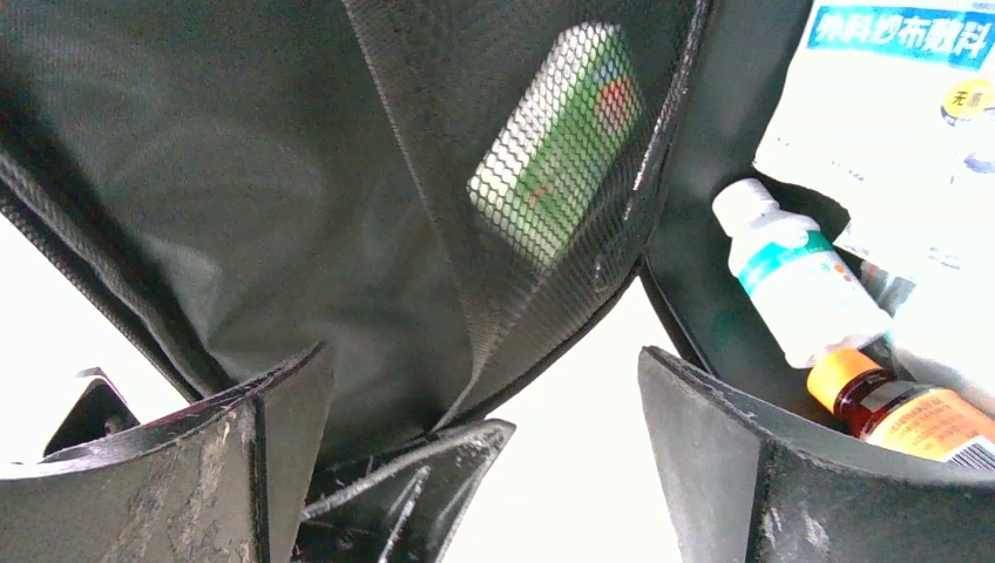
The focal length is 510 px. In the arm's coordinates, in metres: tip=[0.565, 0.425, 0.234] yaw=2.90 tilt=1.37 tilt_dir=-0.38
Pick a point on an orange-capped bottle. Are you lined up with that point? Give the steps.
Orange-capped bottle: at (892, 411)
Going straight down, the gripper lands at: (947, 282)
Offset right in the image ≈ 0.018 m (measured in the arm's xy plane; from this camera angle, the point appears left of the landing spot)
Offset up in the image ≈ -0.051 m
Image right, in the arm's axes = (cos(yaw), sin(yaw)) = (cos(2.90), sin(2.90)) = (-0.971, 0.239)
Image up, in the arm's axes = (-sin(yaw), cos(yaw)) = (-0.239, -0.971)
Move = offset right * image right + offset up * image up = 0.018 * (-0.971, 0.239) + (-0.051) * (-0.239, -0.971) = (-0.005, 0.054) m
Goal = tip + move = (0.565, 0.425) + (-0.005, 0.054) = (0.560, 0.479) m
Distance to move = sqrt((-0.005)^2 + 0.054^2) = 0.054 m
Lined up (within 0.02 m)? 0.054 >= 0.02, so no
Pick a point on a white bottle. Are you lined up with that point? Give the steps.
White bottle: at (798, 282)
Going straight down, the gripper lands at: (947, 282)
Offset right in the image ≈ -0.046 m
Offset up in the image ≈ -0.038 m
Image right, in the arm's axes = (cos(yaw), sin(yaw)) = (cos(2.90), sin(2.90)) = (-0.971, 0.239)
Image up, in the arm's axes = (-sin(yaw), cos(yaw)) = (-0.239, -0.971)
Move = offset right * image right + offset up * image up = -0.046 * (-0.971, 0.239) + (-0.038) * (-0.239, -0.971) = (0.054, 0.026) m
Goal = tip + move = (0.565, 0.425) + (0.054, 0.026) = (0.619, 0.451) m
Distance to move = sqrt(0.054^2 + 0.026^2) = 0.060 m
Lined up (within 0.02 m)? 0.060 >= 0.02, so no
